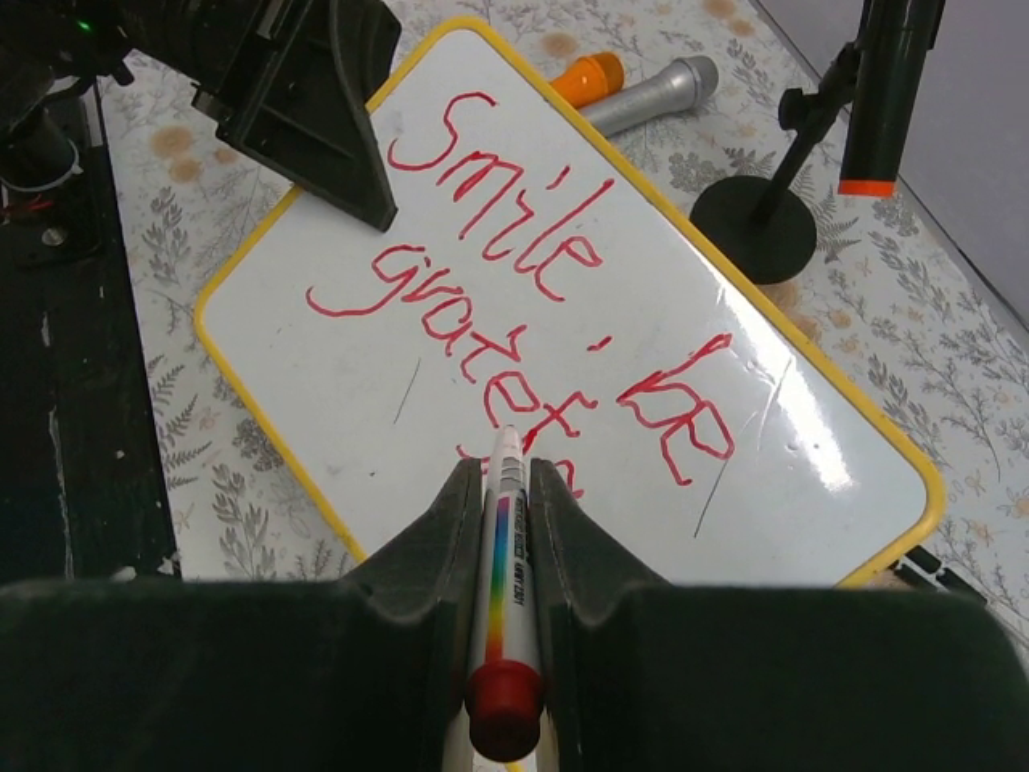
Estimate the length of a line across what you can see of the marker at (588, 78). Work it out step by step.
True size: about 4.4 cm
Opposite edges: (579, 58), (599, 99)
Size in the image = sqrt((599 - 579)^2 + (99 - 58)^2) = 46 px
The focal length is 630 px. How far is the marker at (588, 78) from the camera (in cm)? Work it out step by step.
Distance = focal length * true size / size in the image = 630 * 4.4 / 46 = 60.3 cm
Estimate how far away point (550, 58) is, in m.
0.66
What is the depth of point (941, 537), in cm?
47.4
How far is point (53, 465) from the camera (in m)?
0.46
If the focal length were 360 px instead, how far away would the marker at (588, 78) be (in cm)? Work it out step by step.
Distance = focal length * true size / size in the image = 360 * 4.4 / 46 = 34.4 cm
